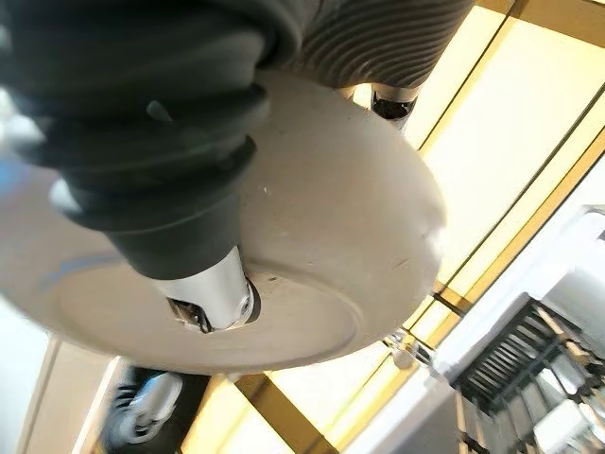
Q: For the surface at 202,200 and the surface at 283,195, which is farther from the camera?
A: surface at 283,195
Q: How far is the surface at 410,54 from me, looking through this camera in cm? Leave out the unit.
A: 8.1
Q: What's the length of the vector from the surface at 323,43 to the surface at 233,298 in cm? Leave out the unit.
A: 7.5
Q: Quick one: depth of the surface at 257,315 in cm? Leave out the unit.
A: 12.7
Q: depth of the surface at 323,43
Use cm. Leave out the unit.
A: 7.6
